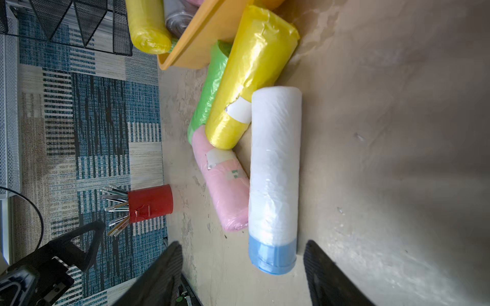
- Which of the yellow roll at (266, 38) or the pink roll at (223, 173) survives longer if the picture is cropped upward from its bottom?
- The yellow roll.
- Suppose both were swapped for identical balls at the same spots. Which ball would appear larger, the yellow roll at (266, 38) or the green roll at (222, 48)?
- The yellow roll.
